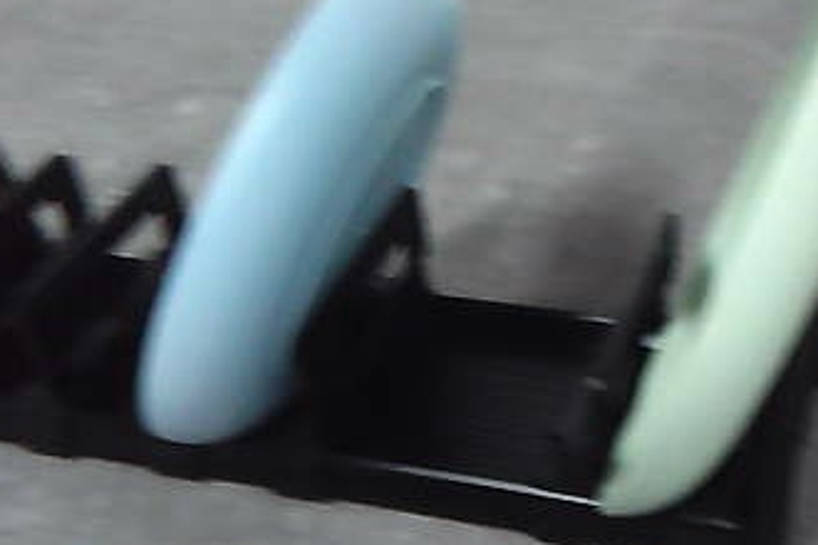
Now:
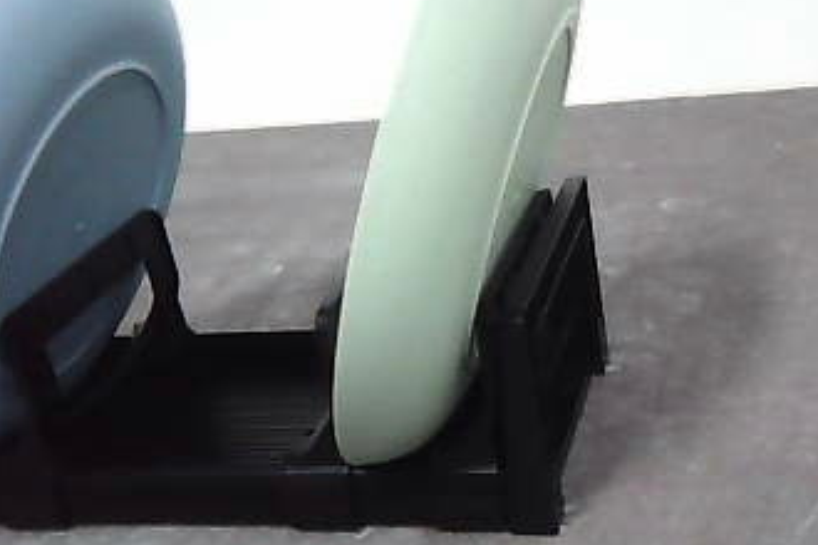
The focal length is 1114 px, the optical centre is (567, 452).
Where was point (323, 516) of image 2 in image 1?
[563, 534]
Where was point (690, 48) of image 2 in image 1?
out of view
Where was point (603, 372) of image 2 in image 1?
out of view
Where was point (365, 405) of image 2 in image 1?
[635, 494]
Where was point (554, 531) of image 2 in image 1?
out of view
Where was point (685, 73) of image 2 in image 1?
out of view
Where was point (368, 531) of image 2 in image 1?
out of view
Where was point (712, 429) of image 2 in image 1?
out of view
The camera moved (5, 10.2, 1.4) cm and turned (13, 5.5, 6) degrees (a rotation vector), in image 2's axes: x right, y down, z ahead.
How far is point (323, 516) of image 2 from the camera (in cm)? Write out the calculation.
Same point in image 1: (563, 534)
Lens distortion: small
Corrected for the turn = (563, 534) rotated by (-13, -5.5, -6) degrees = (476, 804)
Disparity in y = 804 - 516 = 288 px
Pixels from centre = 804 - 452 = 352 px
Depth = (focal length · move down - pixels from centre · move ahead) / disparity = (1114 · 10.2 - 352 · 1.4) / 288 = (11362.8 - 492.8) / 288 = 10870 / 288 = 37.7 cm
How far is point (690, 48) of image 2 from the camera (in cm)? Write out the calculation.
Same point in image 1: out of view, so can't triangulate
Depth ≈ 74.0 cm
